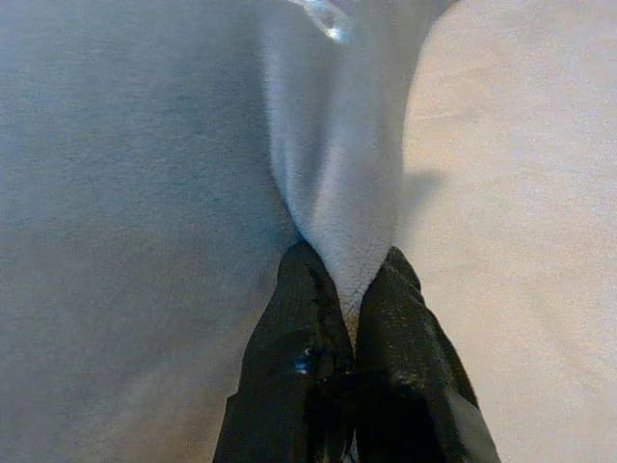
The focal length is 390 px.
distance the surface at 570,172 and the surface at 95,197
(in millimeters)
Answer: 371 millimeters.
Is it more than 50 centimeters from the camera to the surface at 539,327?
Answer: No.
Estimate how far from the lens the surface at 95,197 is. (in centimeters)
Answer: 8.7 centimeters.
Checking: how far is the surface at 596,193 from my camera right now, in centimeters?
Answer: 31.2 centimeters.
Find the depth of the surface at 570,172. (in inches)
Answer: 13.2 inches.
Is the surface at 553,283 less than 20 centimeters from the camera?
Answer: No.
